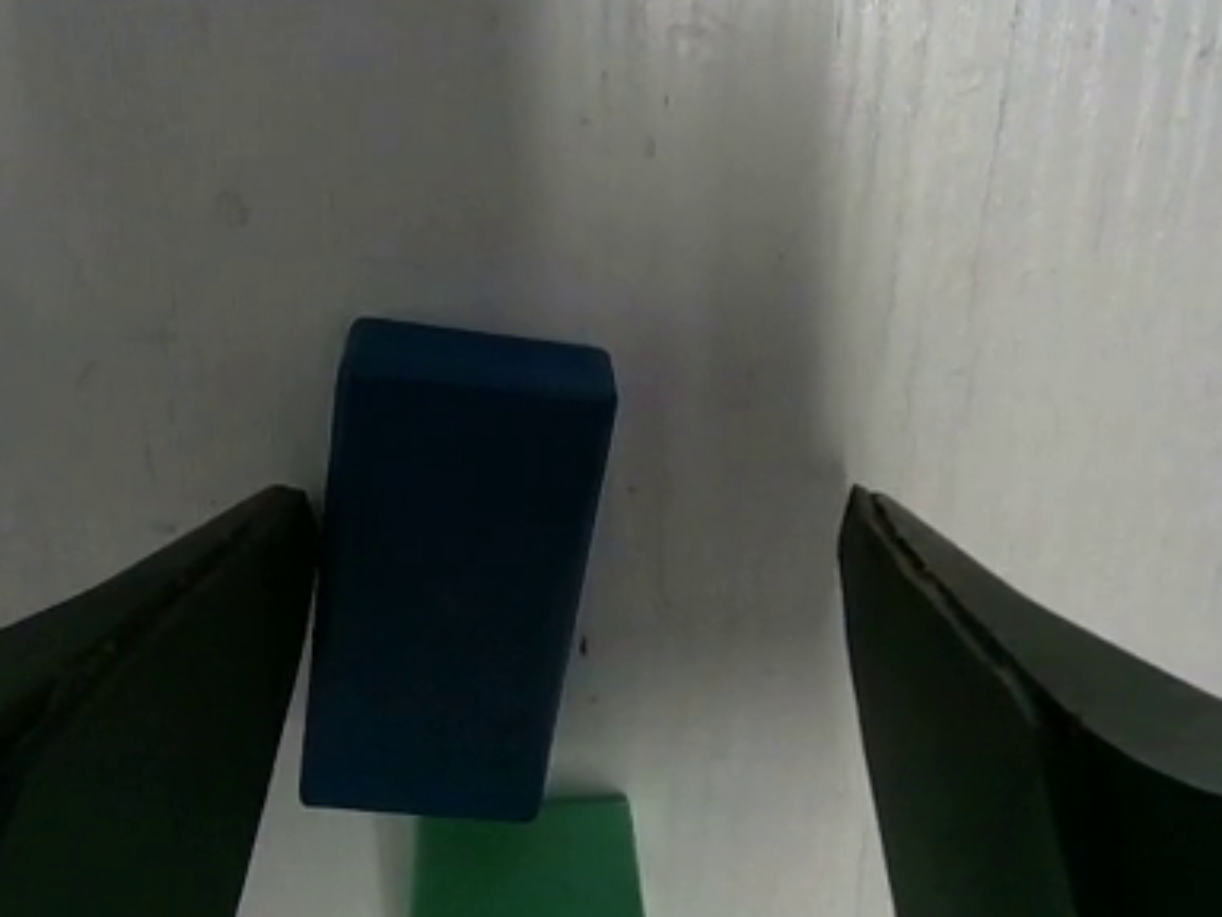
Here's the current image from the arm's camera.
Q: Would you mind estimating how wide the blue block is?
A. 0.8 cm
B. 1.3 cm
C. 2.9 cm
D. 1.9 cm
A: C
